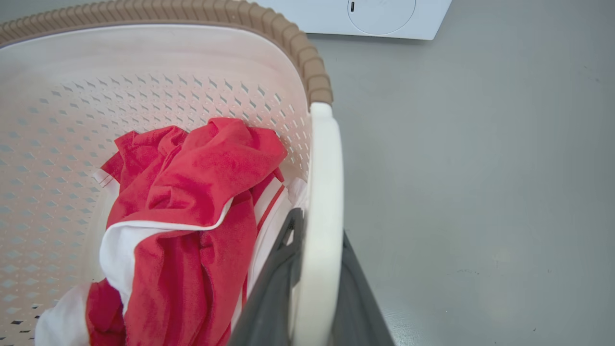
Out of the point at column 178, row 92 and the point at column 155, row 129, closest to the camera is the point at column 178, row 92.
The photo places the point at column 513, row 112 at a depth of 22.8 centimeters.
The point at column 197, row 78 lies at a distance from the point at column 482, row 114 of about 26.0 centimeters.
